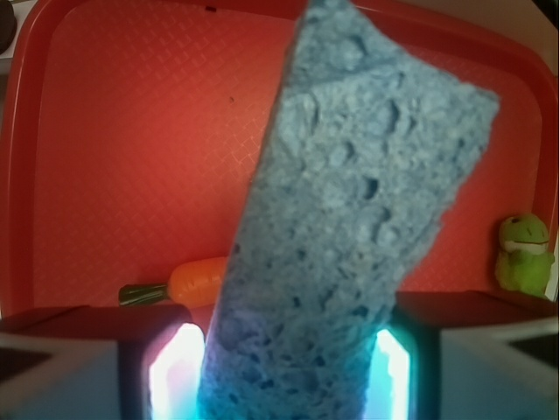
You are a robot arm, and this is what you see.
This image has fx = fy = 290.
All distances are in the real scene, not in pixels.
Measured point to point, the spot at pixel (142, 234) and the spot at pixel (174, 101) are 0.081 m apart.
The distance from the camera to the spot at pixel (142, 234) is 0.173 m.
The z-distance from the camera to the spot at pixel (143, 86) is 0.163 m.
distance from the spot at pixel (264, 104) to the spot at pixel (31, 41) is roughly 0.140 m
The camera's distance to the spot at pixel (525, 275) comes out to 0.192 m.
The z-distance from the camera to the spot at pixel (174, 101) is 0.167 m.
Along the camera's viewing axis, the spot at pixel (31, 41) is 0.147 m out.
